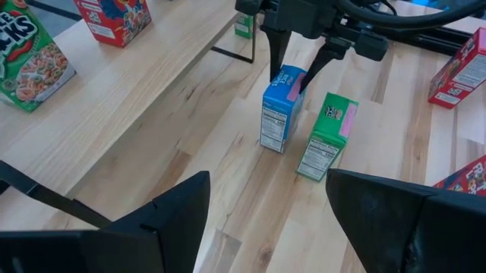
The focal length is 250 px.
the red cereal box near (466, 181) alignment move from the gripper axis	0.262 metres to the right; 0.097 metres down
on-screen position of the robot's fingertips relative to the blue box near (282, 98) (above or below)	below
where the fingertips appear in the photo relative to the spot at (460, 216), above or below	above
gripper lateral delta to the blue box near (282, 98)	0.036 metres to the right
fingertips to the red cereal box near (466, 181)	0.326 metres
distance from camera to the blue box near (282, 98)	0.312 metres
